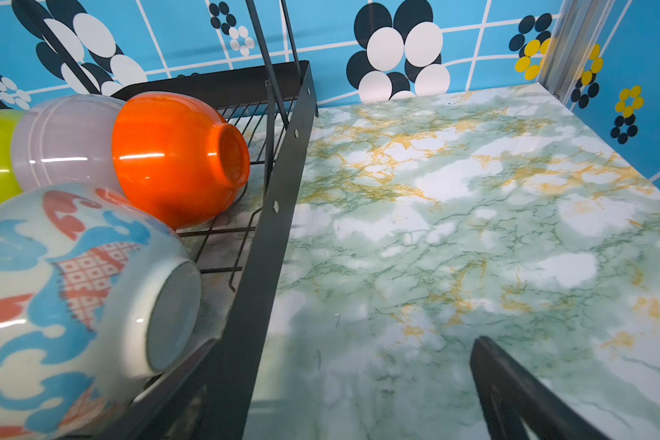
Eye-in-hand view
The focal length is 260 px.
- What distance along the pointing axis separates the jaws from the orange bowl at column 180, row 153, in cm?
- 11.4cm.
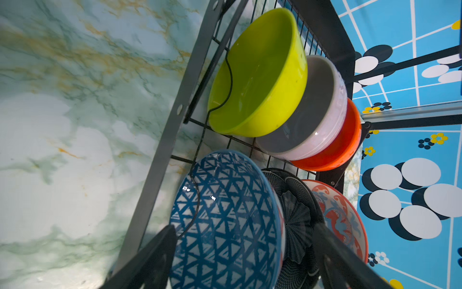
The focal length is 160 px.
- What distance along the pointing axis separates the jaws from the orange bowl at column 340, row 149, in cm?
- 11.4cm.
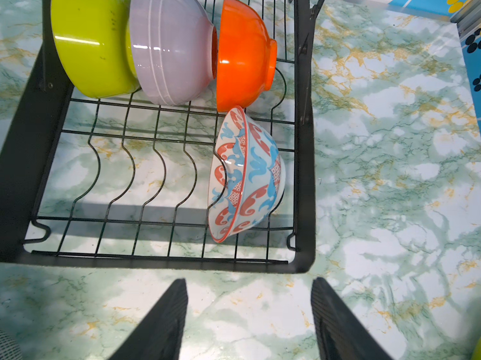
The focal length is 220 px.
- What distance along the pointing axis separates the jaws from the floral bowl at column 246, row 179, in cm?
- 7.6cm.
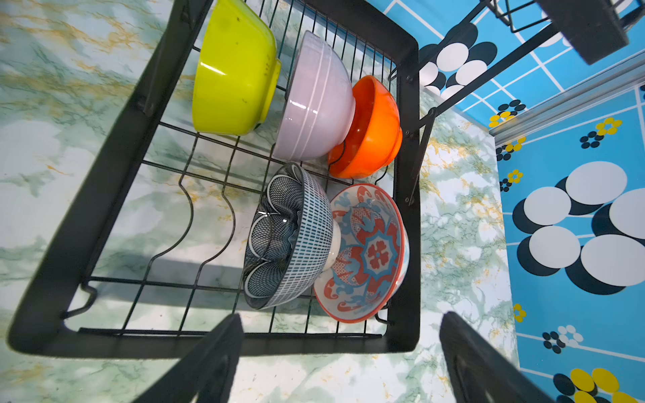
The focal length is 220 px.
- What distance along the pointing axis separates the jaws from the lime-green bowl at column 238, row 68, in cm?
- 12.9cm.
